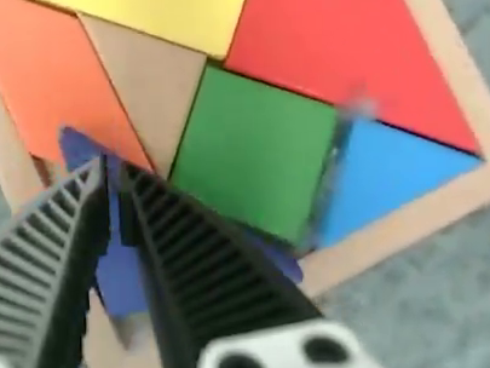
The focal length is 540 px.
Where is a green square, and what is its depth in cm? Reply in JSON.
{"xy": [257, 149], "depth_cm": 13.5}
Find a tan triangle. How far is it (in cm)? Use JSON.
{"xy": [149, 86], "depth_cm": 13.6}
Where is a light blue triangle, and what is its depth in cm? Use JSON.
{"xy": [392, 172], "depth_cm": 13.5}
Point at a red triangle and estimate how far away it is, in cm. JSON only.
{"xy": [338, 27], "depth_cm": 13.8}
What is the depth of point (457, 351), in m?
0.142
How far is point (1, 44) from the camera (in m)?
0.136
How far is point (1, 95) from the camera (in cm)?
13.5
